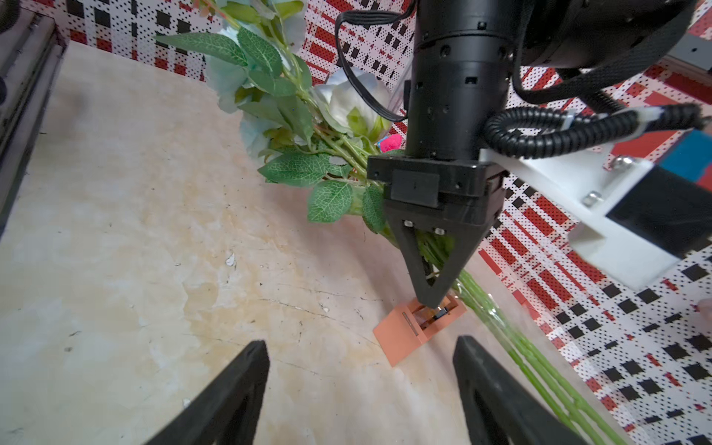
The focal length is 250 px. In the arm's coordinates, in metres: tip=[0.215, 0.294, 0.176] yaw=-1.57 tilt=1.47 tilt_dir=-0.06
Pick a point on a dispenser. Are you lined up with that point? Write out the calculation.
Dispenser: at (401, 334)
Spot straight below the gripper: below the image
Offset right in the image ~ 0.118 m
Offset up in the image ~ 0.115 m
Image right, in the arm's axes = (cos(yaw), sin(yaw)) = (cos(-1.57), sin(-1.57)) = (0.001, -1.000)
Image up, in the arm's axes = (-sin(yaw), cos(yaw)) = (1.000, 0.001)
Move = offset right * image right + offset up * image up = 0.118 * (0.001, -1.000) + 0.115 * (1.000, 0.001) = (0.115, -0.118) m
Goal = tip + move = (0.215, 0.294) + (0.115, -0.118) = (0.330, 0.176) m
Length of the move = sqrt(0.115**2 + (-0.118)**2) = 0.165 m
Lined up (within 0.02 m)? 0.165 >= 0.02, so no
